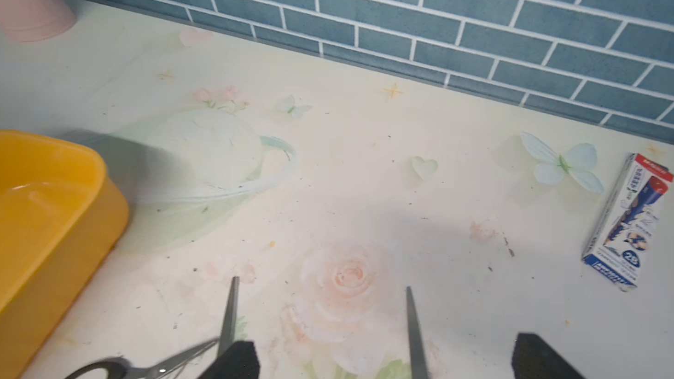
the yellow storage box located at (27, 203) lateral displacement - left by 36.9 cm
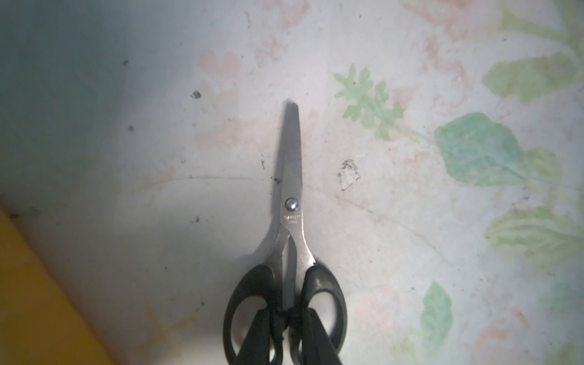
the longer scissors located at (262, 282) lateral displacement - left by 1.0 cm
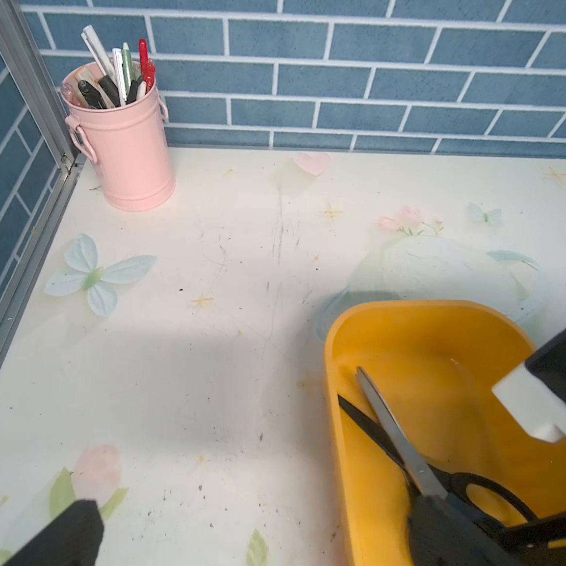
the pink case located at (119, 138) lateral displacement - left by 14.2 cm
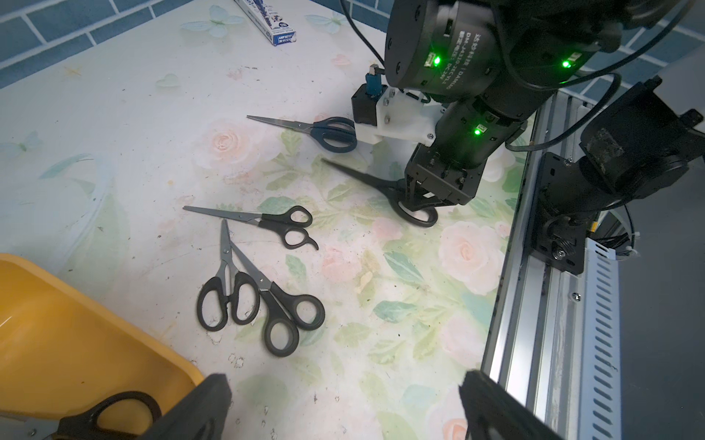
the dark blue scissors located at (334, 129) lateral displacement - left by 1.5 cm
